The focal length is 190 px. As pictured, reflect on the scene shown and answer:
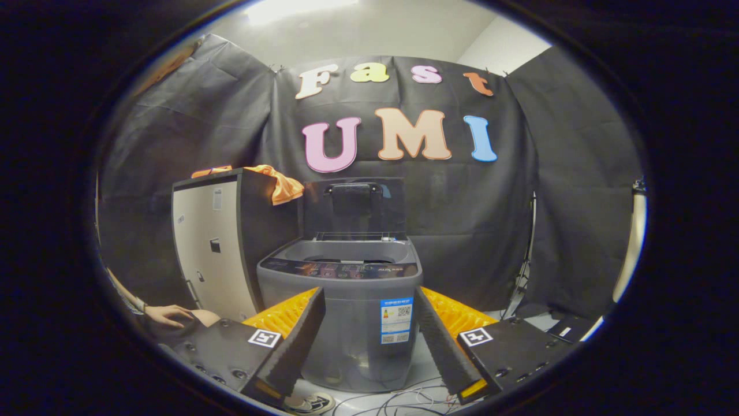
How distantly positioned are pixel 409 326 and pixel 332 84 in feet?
3.996

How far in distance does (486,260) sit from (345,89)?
1234 mm

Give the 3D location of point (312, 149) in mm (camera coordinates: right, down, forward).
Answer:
(-288, -353, 806)

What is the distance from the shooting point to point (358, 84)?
773 mm

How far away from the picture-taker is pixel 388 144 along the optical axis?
0.767 meters

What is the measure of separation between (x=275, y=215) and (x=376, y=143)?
552 mm

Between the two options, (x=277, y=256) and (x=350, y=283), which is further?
(x=277, y=256)

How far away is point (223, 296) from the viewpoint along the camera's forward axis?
1.113 ft

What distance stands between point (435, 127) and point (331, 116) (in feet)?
1.642

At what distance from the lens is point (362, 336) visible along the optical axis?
1.024ft

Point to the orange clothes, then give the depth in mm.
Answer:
(282, 182), 486 mm

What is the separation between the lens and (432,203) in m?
0.777

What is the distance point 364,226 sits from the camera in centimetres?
80.7

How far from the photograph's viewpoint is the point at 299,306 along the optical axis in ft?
0.357

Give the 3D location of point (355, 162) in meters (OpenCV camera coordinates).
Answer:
(-0.079, -0.267, 0.791)

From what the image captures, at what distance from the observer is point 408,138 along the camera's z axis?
75.9 cm

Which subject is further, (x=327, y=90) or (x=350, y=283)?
(x=327, y=90)

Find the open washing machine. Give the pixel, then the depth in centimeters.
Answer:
[340, 288], 30.7 centimeters

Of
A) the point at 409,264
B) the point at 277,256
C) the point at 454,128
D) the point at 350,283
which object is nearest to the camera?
the point at 350,283
